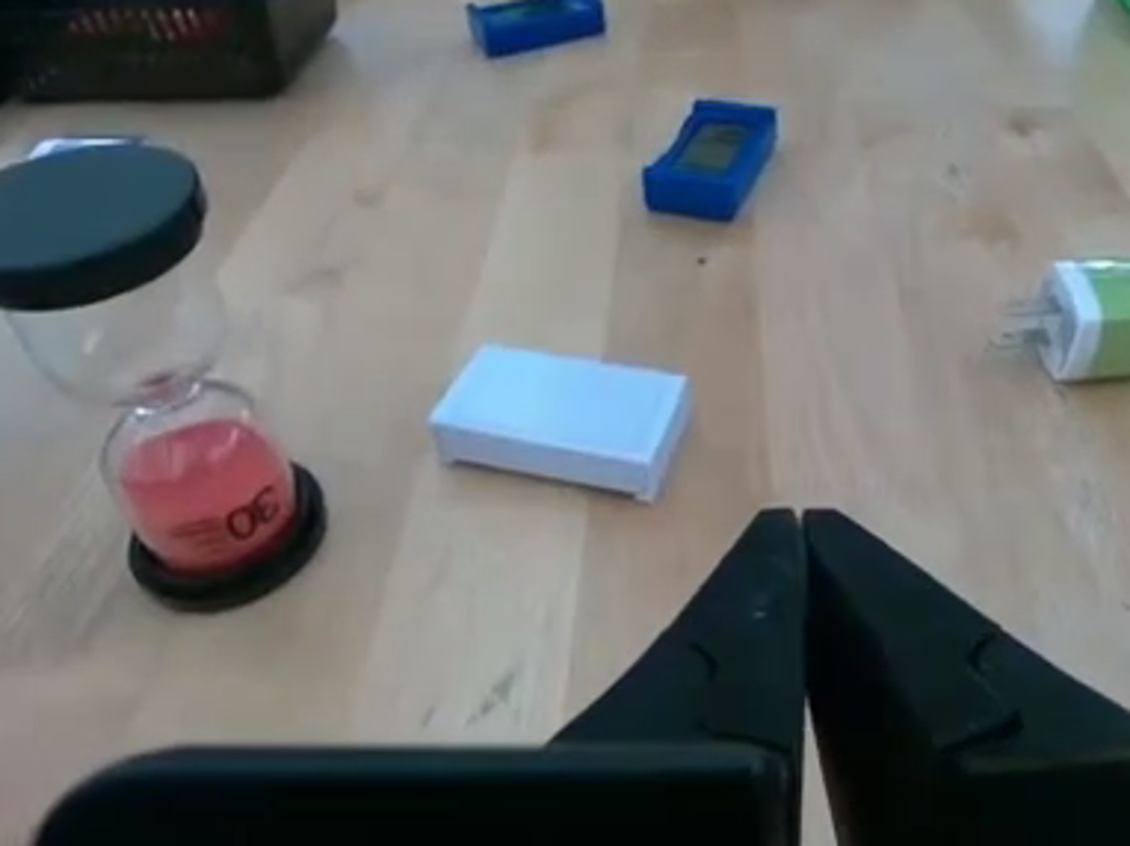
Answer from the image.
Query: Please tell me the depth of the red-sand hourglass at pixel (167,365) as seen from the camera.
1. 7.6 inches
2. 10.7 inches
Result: 1
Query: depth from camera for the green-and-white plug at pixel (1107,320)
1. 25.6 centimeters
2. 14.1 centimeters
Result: 1
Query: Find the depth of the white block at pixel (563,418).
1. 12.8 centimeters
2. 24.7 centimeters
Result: 2
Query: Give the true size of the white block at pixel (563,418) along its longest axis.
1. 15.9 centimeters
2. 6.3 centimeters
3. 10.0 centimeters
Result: 2
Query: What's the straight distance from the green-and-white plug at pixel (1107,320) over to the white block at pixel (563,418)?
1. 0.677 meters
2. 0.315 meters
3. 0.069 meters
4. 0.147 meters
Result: 4
